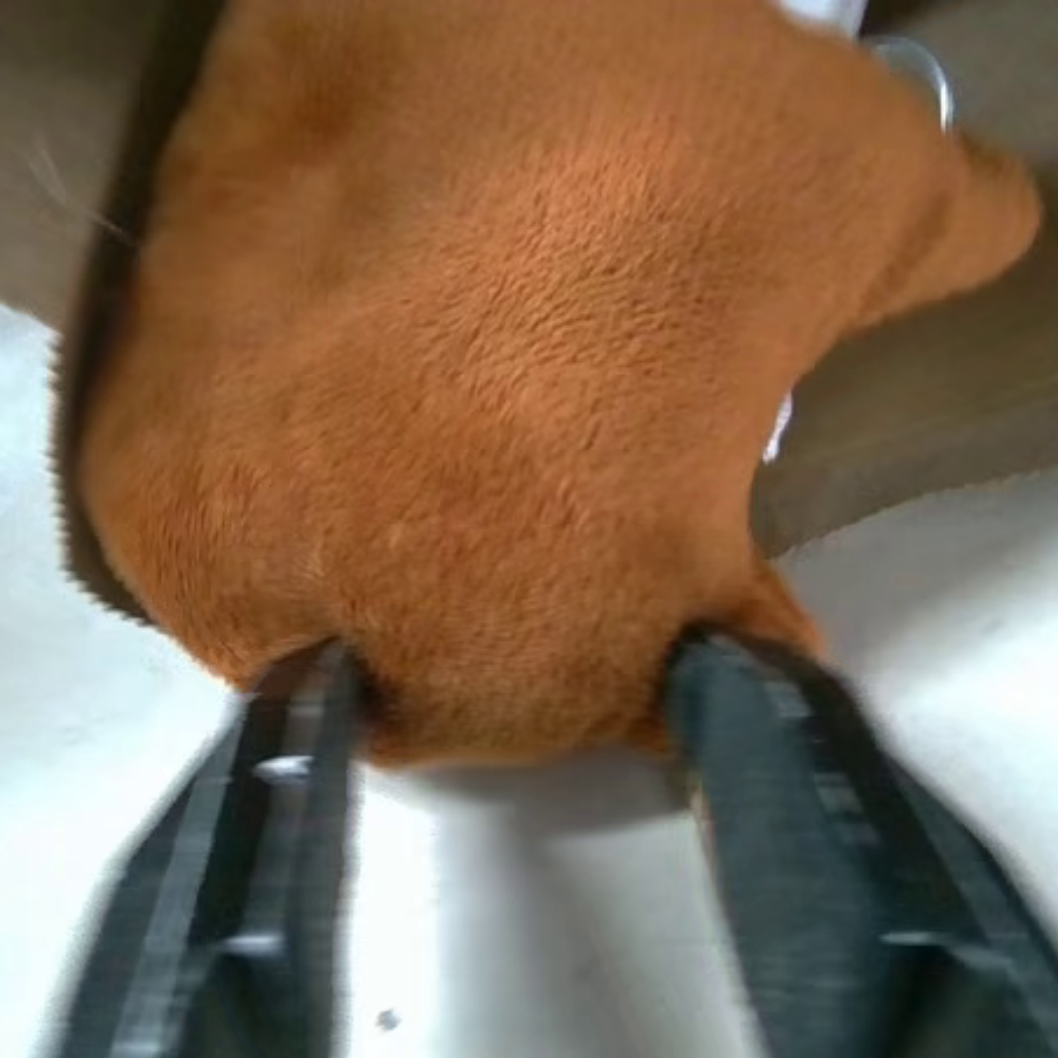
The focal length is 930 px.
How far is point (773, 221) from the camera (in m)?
0.089
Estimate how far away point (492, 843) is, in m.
0.112
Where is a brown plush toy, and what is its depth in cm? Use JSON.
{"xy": [464, 399], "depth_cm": 9.0}
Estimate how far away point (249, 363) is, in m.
0.099
